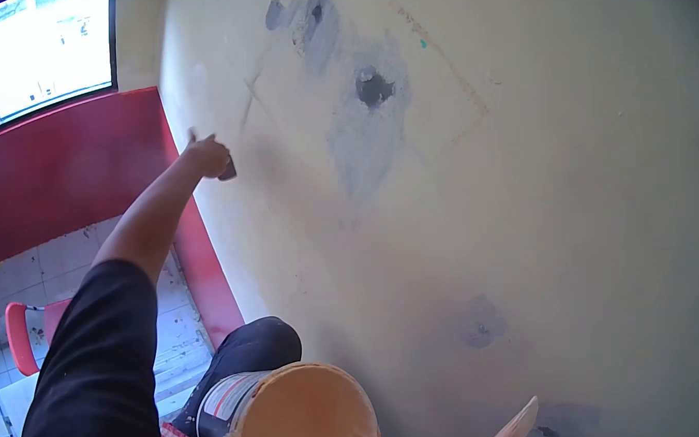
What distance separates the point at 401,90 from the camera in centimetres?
33.6

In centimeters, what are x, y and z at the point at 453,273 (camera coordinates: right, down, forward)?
(11.9, 5.9, 34.2)

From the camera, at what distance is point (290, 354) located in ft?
1.67

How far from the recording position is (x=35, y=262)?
1.52 m

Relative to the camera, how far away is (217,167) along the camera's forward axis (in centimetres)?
53.4

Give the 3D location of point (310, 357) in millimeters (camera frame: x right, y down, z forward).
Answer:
(-88, 328, 697)

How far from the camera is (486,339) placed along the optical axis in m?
0.32

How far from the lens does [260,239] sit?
75.6 centimetres

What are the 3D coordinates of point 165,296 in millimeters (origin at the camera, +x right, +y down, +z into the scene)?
(-1410, 581, 2095)

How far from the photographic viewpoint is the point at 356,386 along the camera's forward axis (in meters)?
0.32

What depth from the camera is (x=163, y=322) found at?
199.9 centimetres

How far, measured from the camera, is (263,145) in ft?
2.04
